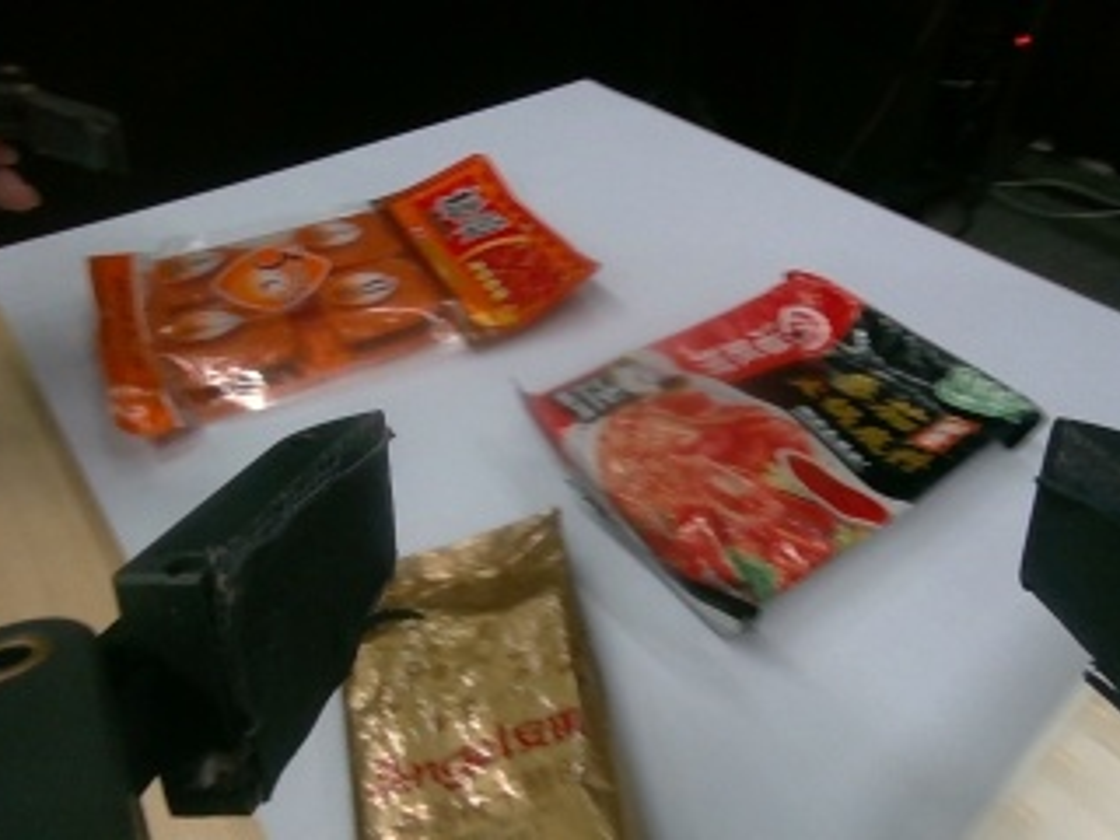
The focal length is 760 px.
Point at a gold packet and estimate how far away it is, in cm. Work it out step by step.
Location: (477, 708)
Edge pixels: (351, 724), (594, 672)
Apparent size = sqrt((594 - 351)^2 + (724 - 672)^2) = 249 px
True size: about 7.9 cm
Depth = focal length * true size / apparent size = 760 * 7.9 / 249 = 24.1 cm
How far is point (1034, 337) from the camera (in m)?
0.43
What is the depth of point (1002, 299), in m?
0.46
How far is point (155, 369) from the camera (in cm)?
36.8
